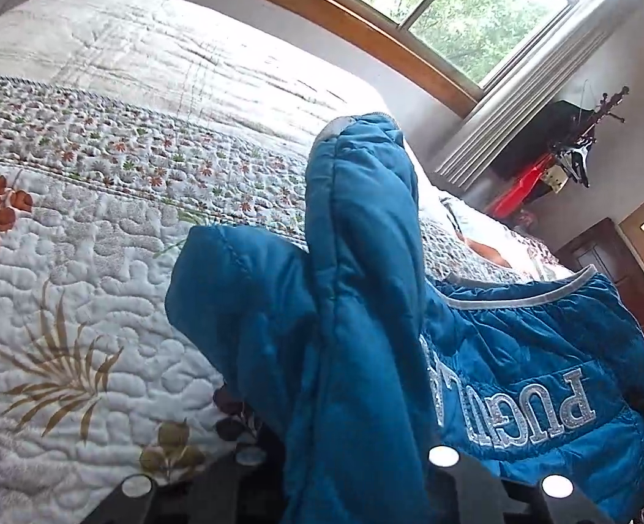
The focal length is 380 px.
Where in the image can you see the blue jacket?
(528, 371)

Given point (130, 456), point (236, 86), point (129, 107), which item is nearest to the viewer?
point (130, 456)

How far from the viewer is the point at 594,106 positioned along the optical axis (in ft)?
5.95

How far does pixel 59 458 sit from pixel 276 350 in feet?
0.63

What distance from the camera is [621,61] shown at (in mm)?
1527

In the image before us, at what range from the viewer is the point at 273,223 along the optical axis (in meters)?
0.41

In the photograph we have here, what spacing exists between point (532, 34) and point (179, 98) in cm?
217.8

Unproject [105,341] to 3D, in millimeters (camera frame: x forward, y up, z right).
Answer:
(230, -52, -153)

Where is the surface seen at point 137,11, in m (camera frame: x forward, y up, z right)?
(0.618, 0.553, -0.408)

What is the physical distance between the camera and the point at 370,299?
0.09 metres

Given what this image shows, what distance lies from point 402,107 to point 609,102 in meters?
1.37

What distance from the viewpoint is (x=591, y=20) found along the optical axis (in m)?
1.35

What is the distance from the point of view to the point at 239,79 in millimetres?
617

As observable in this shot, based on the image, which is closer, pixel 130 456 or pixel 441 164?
pixel 130 456

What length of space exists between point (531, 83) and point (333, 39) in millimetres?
1114

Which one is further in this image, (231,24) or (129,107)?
(231,24)

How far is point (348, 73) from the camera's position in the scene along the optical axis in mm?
1056

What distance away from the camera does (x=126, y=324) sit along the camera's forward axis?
0.811 ft
